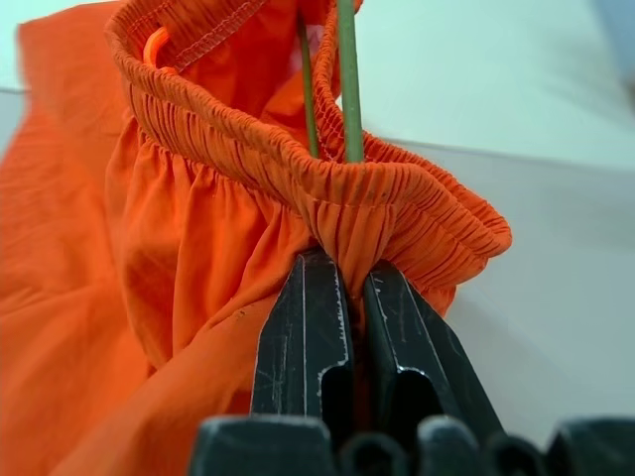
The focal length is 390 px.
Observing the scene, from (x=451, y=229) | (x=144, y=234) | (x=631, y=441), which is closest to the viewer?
(x=631, y=441)

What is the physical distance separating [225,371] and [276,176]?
4.4cm

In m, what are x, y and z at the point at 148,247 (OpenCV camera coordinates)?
(-0.053, 0.003, 0.127)

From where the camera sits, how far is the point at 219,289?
0.12m

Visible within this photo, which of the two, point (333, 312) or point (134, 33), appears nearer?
point (333, 312)

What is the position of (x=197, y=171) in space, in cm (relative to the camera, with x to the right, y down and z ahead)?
(-3.5, -2.0, 12.0)

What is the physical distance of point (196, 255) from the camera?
0.12 m

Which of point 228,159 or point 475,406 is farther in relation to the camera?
point 228,159

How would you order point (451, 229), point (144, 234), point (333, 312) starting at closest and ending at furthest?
point (333, 312)
point (451, 229)
point (144, 234)

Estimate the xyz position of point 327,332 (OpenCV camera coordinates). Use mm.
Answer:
(3, 15, 63)

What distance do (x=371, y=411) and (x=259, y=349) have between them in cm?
2.1

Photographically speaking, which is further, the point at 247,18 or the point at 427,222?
the point at 247,18

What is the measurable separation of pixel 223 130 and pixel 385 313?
6.0 centimetres

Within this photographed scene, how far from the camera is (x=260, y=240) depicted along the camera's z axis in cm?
11.1

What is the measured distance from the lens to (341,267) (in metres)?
0.08

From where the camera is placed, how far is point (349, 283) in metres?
0.08

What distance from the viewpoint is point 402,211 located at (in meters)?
0.08

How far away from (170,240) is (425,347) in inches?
3.59

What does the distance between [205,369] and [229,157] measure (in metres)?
0.05

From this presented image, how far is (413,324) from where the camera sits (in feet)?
0.22

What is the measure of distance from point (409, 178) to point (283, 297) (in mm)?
33

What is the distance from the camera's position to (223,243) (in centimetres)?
11.7

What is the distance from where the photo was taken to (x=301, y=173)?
74 mm
